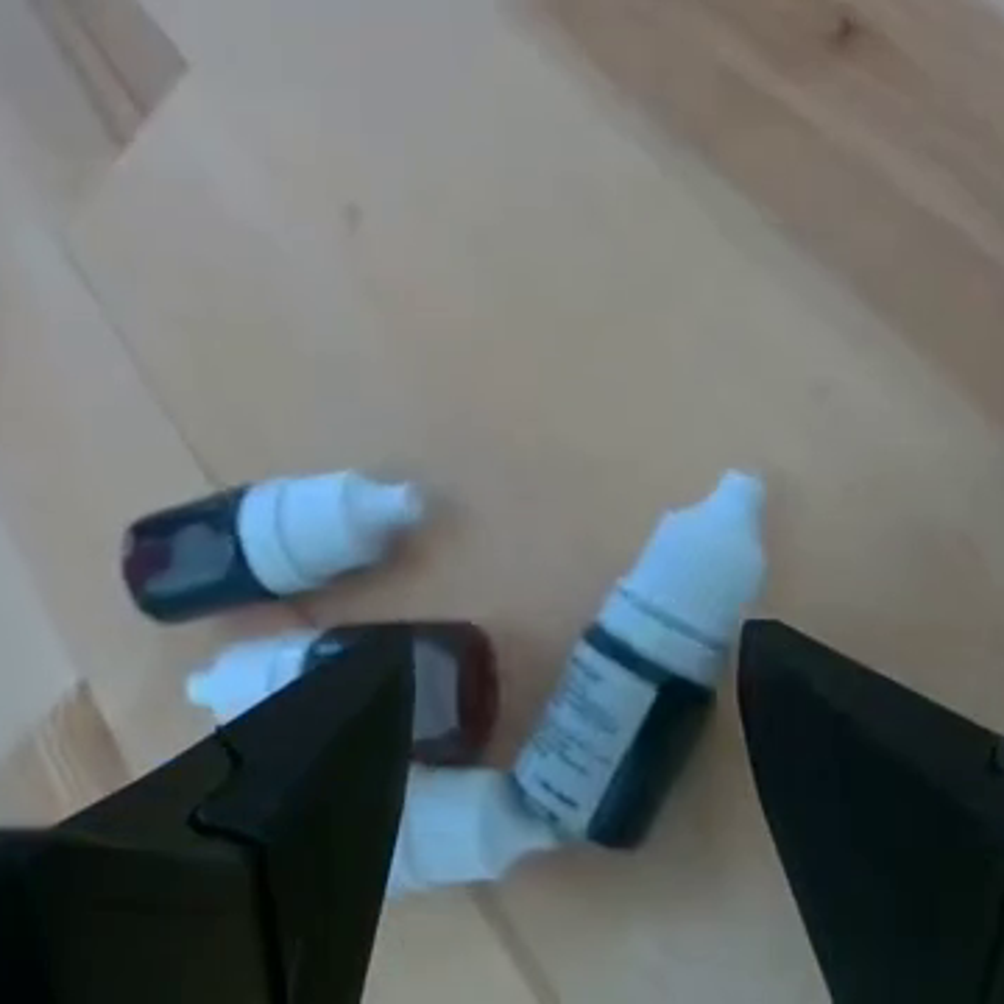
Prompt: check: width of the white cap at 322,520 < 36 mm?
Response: yes

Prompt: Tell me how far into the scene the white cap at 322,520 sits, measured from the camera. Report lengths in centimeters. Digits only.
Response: 13.2

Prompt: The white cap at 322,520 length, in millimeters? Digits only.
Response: 27

